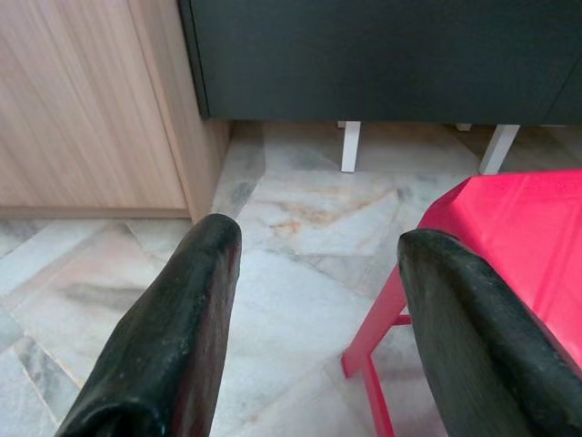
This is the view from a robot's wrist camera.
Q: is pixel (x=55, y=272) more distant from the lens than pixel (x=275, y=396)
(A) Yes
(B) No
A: (A) Yes
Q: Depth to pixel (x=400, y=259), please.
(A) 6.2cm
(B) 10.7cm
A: (B) 10.7cm
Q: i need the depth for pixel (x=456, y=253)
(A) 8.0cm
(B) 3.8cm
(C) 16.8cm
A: (A) 8.0cm
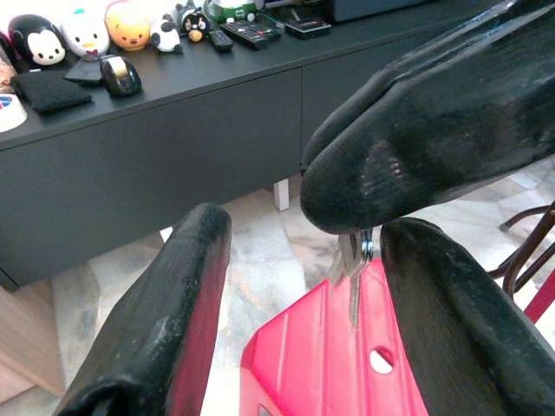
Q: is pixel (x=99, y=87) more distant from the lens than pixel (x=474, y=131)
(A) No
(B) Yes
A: (B) Yes
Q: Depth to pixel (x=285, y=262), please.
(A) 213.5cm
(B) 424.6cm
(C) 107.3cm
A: (C) 107.3cm
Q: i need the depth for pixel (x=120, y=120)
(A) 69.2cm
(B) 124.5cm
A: (A) 69.2cm
